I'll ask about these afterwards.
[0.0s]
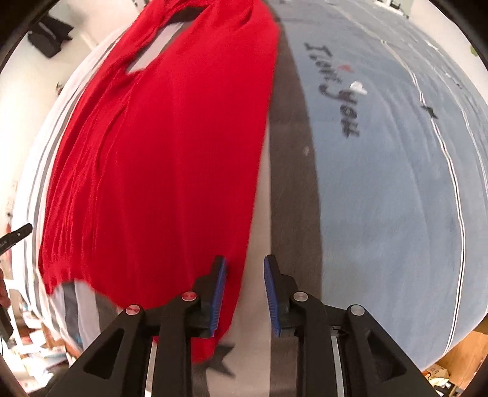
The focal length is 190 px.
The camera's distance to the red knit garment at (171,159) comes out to 14.3 centimetres.
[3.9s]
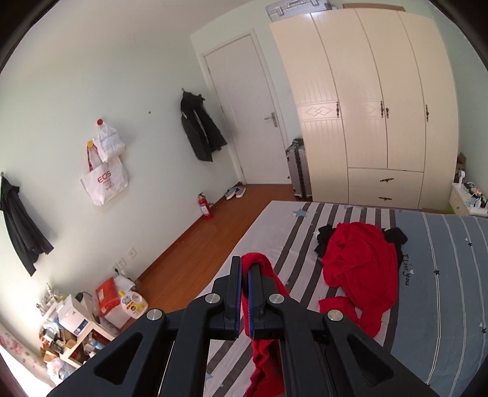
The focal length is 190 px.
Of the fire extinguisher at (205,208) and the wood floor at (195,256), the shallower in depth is the wood floor.
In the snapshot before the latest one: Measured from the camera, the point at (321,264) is 11.8 centimetres away.
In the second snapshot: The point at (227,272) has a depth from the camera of 96.2 centimetres.
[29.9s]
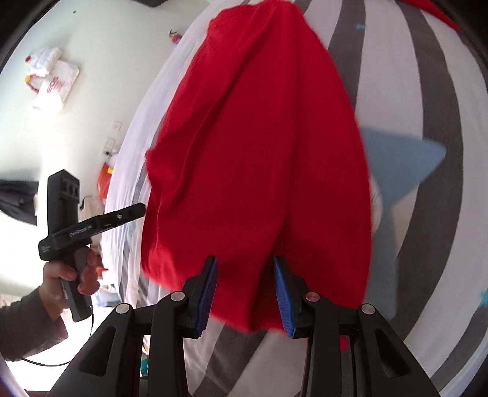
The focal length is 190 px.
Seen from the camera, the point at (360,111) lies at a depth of 11.0 centimetres.
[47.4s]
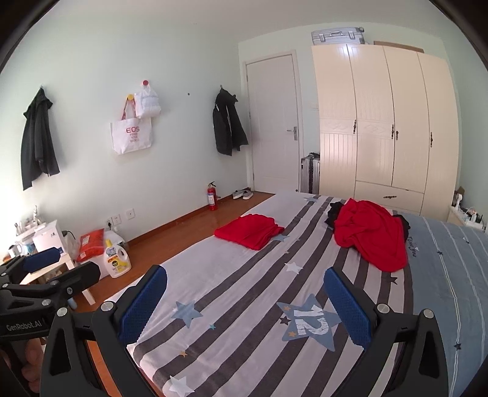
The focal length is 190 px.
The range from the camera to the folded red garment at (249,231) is 85.8 centimetres.
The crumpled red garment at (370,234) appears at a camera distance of 66.5 centimetres.
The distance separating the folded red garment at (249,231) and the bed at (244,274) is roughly 26.4 centimetres.
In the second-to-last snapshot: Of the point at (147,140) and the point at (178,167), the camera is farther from the point at (147,140).
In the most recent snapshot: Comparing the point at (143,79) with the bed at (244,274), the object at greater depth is the point at (143,79).
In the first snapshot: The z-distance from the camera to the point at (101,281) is 13.0 centimetres.
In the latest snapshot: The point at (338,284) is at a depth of 8.8 centimetres.
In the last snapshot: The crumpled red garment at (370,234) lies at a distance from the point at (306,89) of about 215.8 centimetres.
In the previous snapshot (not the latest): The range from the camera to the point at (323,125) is 11.9 centimetres.
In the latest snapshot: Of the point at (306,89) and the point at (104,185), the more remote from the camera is the point at (306,89).
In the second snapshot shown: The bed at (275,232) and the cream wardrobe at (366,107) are 121.9 centimetres apart.
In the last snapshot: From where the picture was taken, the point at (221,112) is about 217.8 centimetres away.
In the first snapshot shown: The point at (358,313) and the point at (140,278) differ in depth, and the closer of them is the point at (358,313).
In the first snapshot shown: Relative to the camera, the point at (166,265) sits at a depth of 12.9 centimetres.
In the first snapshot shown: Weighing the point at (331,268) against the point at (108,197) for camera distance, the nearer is the point at (331,268).
